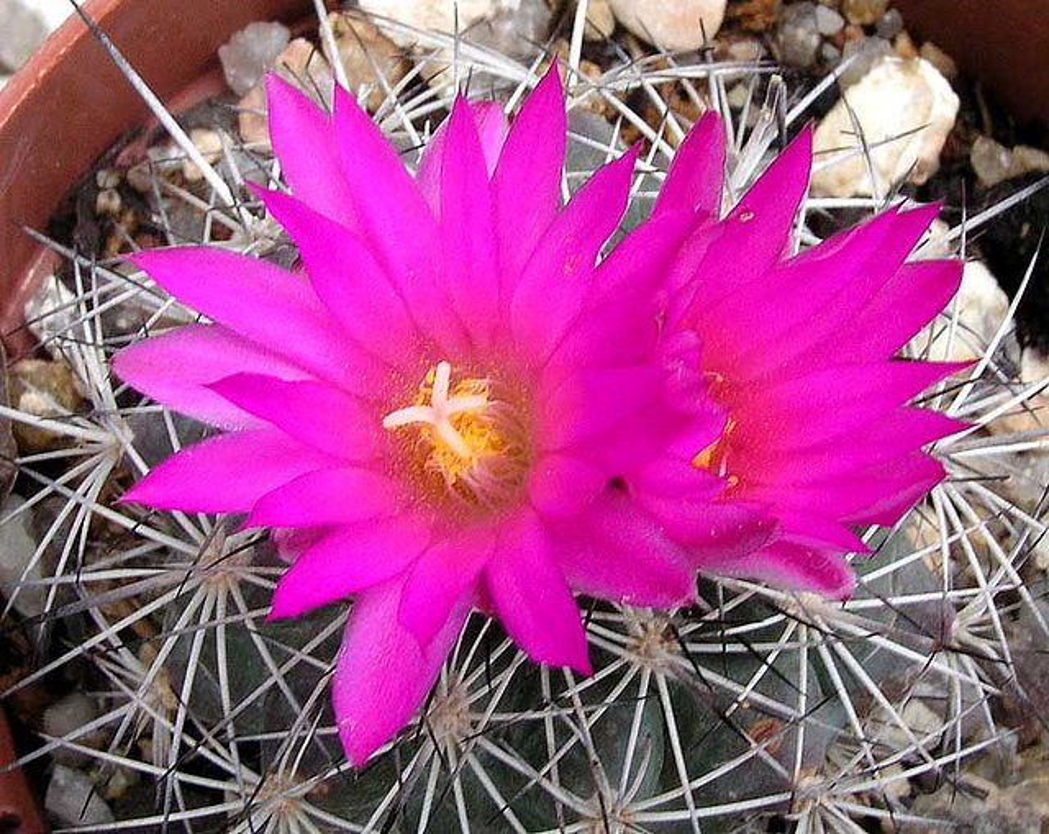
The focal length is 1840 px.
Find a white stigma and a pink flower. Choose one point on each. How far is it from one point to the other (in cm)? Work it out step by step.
White stigma: at (440, 412), depth ≈ 13.5 cm
Pink flower: at (440, 397), depth ≈ 13.6 cm
Difference in the image plane ≈ 0.1 cm
Depth difference = 13.6 - 13.5 = 0.1 cm
Straight-line distance = √(difference in the image plane² + depth difference²) = √(0.1² + 0.1²) = 0.1 cm
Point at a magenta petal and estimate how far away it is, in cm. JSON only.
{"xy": [399, 223], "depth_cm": 14.0}
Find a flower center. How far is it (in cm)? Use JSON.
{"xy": [466, 438], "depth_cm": 14.5}
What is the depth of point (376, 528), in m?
0.137
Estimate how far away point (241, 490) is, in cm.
13.7
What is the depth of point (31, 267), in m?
0.217
